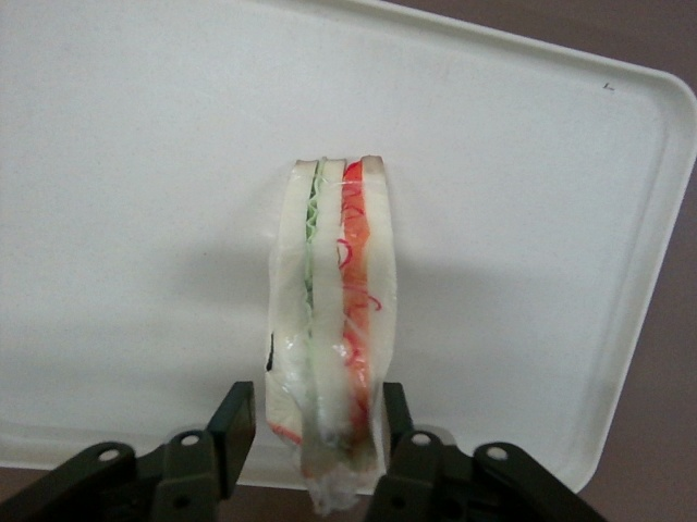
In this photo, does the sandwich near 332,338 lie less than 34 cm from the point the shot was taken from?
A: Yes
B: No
A
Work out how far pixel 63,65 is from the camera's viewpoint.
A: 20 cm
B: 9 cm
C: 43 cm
A
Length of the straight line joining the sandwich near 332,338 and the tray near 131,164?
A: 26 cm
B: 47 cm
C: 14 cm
C
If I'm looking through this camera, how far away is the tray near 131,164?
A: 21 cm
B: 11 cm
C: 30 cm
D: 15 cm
A
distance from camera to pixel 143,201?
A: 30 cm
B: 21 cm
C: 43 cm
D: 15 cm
B
